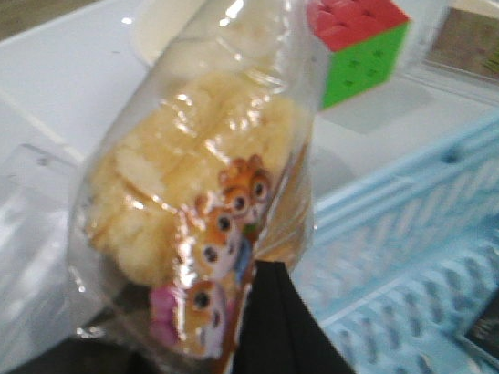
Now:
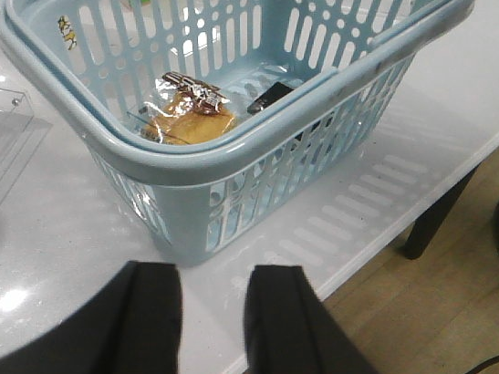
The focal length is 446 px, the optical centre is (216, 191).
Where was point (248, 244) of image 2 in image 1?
out of view
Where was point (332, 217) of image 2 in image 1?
out of view
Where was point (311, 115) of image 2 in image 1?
out of view
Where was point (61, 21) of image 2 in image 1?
hidden
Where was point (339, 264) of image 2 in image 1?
out of view
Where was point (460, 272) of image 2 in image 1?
out of view
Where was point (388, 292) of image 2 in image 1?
out of view
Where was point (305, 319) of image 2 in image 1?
on the gripper
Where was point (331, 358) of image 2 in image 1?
on the gripper
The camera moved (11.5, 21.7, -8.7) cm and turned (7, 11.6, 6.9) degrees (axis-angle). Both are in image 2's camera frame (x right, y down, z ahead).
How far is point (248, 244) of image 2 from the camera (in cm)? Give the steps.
Match in image 1: out of view, so can't triangulate
Estimated depth ≈ 41.0 cm
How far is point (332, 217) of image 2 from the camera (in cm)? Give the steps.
Match in image 1: out of view, so can't triangulate
Estimated depth ≈ 42.4 cm
